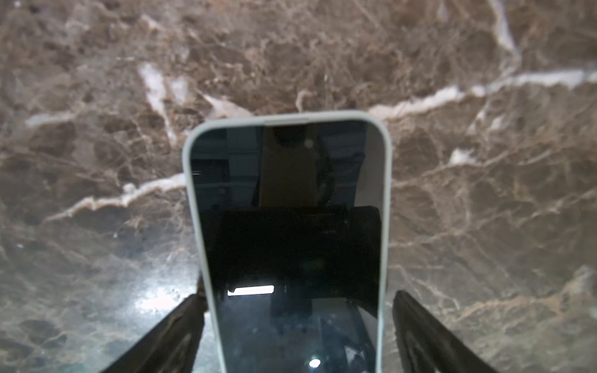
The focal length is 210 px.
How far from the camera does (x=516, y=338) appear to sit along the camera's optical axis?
0.369ft

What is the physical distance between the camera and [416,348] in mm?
77

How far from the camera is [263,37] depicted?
0.075 m

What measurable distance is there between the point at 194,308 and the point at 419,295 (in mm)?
105

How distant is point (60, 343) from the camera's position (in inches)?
3.86

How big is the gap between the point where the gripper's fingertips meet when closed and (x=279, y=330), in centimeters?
2.0

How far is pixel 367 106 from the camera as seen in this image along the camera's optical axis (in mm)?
83

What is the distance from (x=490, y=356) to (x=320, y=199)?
129 mm

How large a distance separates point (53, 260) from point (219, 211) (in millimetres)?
74

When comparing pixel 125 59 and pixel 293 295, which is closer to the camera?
pixel 125 59

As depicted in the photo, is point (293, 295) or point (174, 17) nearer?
point (174, 17)

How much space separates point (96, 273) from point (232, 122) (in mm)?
87

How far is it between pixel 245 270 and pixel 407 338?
0.232ft

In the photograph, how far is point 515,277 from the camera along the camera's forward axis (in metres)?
0.104

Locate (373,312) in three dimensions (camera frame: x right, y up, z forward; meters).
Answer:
(0.037, -0.059, 0.104)

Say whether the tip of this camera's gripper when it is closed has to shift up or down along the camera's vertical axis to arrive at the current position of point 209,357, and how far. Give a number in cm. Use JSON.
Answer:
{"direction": "down", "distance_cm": 3.0}

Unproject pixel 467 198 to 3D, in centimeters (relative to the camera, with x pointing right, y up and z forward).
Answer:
(7.6, -0.6, 9.3)

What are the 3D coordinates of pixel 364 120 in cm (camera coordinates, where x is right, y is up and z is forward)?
(2.6, 2.4, 8.4)

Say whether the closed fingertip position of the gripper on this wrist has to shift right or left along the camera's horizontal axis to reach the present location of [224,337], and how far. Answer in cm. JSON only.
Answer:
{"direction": "left", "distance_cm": 3.5}

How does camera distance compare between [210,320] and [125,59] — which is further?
[210,320]

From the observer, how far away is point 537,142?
90mm

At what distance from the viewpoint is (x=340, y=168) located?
0.286 feet

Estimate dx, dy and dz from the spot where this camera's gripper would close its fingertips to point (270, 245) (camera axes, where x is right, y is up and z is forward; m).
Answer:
(-0.011, 0.025, -0.002)

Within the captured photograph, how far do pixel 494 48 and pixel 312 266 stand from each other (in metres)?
0.111

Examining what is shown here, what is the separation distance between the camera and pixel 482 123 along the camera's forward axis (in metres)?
0.087
